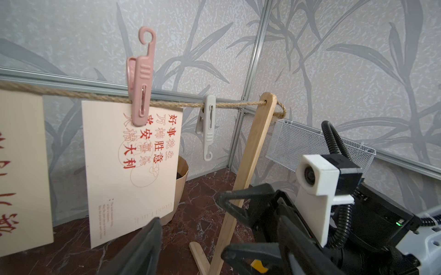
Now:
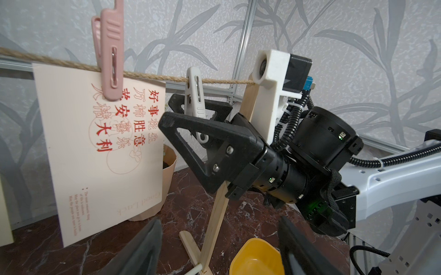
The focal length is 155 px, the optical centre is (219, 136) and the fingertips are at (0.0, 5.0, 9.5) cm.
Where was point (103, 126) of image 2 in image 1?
[129, 147]
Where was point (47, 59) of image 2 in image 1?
[91, 96]
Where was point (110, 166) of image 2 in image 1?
[132, 181]
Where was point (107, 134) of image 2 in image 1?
[132, 154]
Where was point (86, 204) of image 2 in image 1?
[111, 212]
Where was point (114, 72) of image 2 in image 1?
[142, 104]
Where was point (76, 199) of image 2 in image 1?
[104, 208]
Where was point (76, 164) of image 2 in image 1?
[106, 182]
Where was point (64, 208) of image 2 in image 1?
[94, 215]
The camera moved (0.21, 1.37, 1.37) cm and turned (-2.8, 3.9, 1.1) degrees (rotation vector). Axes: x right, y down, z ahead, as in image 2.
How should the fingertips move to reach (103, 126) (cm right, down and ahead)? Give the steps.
In image 1: (129, 147)
Lens distortion: small, but non-square pixels can throw off triangulation
Estimated depth ≈ 13.2 cm
Right of the camera = (x - centre x) · depth / focal length = (103 - 219) · 13.2 / 155 = -9.9 cm
Down from the camera = (y - centre y) · depth / focal length = (126 - 136) · 13.2 / 155 = -0.9 cm
From the fingertips = (right, down, depth) - fingertips = (-9.9, -0.9, 13.2) - (0.0, 5.0, 9.5) = (-9.9, -5.9, 3.7) cm
Between the fingers? no
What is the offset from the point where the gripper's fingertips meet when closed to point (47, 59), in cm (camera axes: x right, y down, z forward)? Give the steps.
In image 1: (91, 96)
Lens distortion: small
Without the rotation = (91, 96) rotated by (2.8, -3.9, -1.1) degrees = (69, 88)
Parallax in y = 88 - 59 = 29 px
Pixels from centre = 88 - 136 = -48 px
Depth = (focal length · move down - pixels from centre · move ahead) / parallax = (155 · 1.37 - (-48) · 1.37) / 29 = (212.35 - (-65.76)) / 29 = 278.11 / 29 = 9.6 cm
Right of the camera ≈ -10.7 cm
Down from the camera ≈ -4.6 cm
From the fingertips = (right, down, depth) - fingertips = (-10.7, -4.6, 9.6) - (0.0, 5.0, 9.5) = (-10.7, -9.6, 0.1) cm
Between the fingers? no
